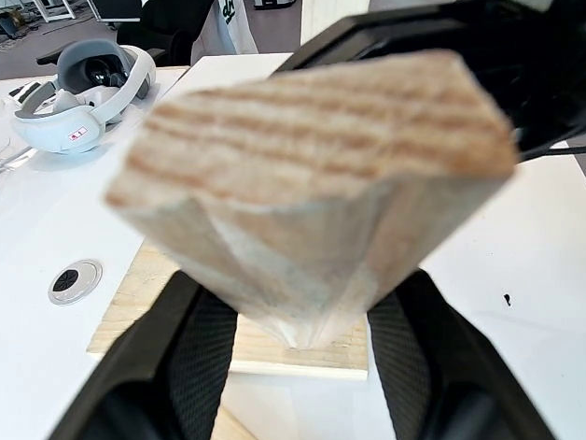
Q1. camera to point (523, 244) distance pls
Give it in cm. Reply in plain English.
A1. I'd estimate 27.9 cm.

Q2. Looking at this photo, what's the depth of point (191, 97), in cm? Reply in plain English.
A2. I'd estimate 5.5 cm.

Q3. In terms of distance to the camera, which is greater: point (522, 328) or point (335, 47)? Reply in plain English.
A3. It would be point (522, 328).

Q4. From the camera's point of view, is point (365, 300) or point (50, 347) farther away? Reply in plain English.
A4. Probably point (50, 347).

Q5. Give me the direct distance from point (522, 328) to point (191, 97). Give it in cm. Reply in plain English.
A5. Approximately 29.3 cm.

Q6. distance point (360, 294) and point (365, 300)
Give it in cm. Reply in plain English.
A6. The distance is about 0.4 cm.

